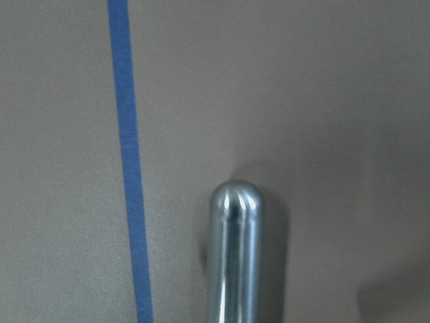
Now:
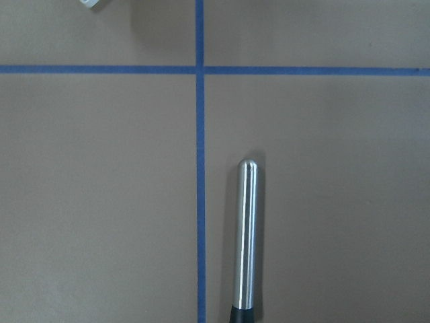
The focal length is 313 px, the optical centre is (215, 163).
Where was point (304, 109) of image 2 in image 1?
[423, 28]
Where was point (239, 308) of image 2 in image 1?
out of view
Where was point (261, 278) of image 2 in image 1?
out of view
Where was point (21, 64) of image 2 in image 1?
out of view
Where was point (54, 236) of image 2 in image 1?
out of view
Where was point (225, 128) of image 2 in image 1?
[183, 96]
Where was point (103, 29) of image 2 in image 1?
out of view
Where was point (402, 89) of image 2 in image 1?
out of view
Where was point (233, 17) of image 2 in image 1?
out of view
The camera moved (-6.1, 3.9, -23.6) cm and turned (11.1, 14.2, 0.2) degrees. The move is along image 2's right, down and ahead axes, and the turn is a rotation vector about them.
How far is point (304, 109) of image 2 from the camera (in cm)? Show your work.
Match in image 1: (423, 28)
Lens distortion: small
With the camera's turn undone = (423, 28) rotated by (-11.1, -14.2, -0.2) degrees = (317, 106)
Parallax in x = 317 - 304 = 13 px
Pixels from centre = 317 - 215 = 102 px
Depth = (focal length * move right - pixels from centre * move ahead) / parallax = (313 * (-6.1) - 102 * (-23.6)) / 13 = (-1909.3 - (-2407.2)) / 13 = 497.9 / 13 = 38.3 cm
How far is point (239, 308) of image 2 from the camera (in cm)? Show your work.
Match in image 1: out of view, so can't triangulate
Depth: about 37.0 cm
